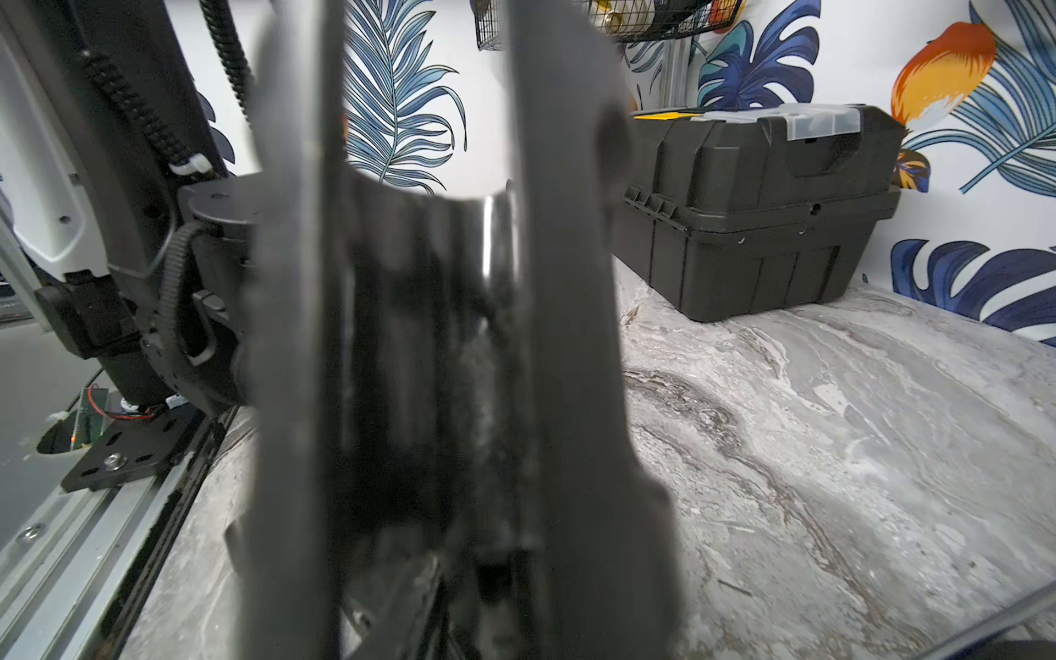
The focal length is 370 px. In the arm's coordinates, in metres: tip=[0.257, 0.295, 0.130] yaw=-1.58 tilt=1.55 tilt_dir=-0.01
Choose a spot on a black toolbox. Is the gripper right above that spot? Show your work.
Black toolbox: pixel (760, 211)
Going straight down, the gripper lands: below the image
Gap right in the image ~ 0.229 m
Gap up in the image ~ 0.289 m
Image right, in the arm's axes = (cos(yaw), sin(yaw)) = (cos(-1.58), sin(-1.58)) = (-0.009, -1.000)
Image up, in the arm's axes = (-sin(yaw), cos(yaw)) = (1.000, -0.009)
Move = gap right * image right + gap up * image up = 0.229 * (-0.009, -1.000) + 0.289 * (1.000, -0.009) = (0.287, -0.232) m
New position = tip + move = (0.257, 0.295) + (0.287, -0.232) = (0.544, 0.063) m
Distance to move = sqrt(0.287**2 + (-0.232)**2) = 0.369 m
Lined up (within 0.02 m)? 0.369 >= 0.02, so no
